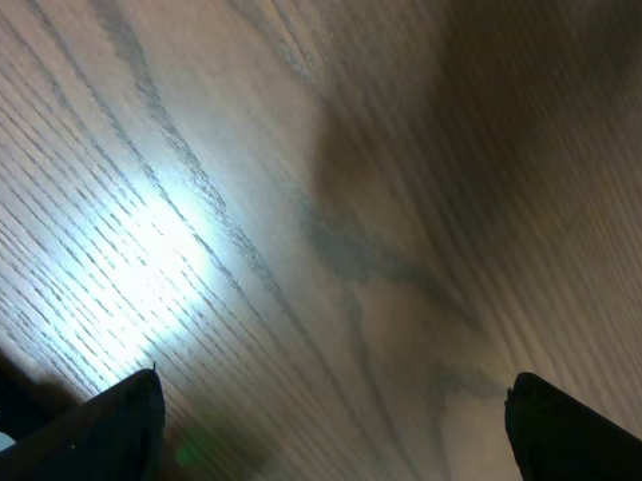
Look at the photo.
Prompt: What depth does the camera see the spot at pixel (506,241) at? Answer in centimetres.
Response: 21.9

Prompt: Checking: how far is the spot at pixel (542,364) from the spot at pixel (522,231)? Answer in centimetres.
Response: 8.0

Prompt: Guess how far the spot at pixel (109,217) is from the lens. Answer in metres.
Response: 0.203

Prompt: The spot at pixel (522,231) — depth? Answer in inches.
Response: 8.6

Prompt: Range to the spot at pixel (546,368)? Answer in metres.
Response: 0.240

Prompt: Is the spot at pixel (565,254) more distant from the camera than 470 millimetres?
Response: no

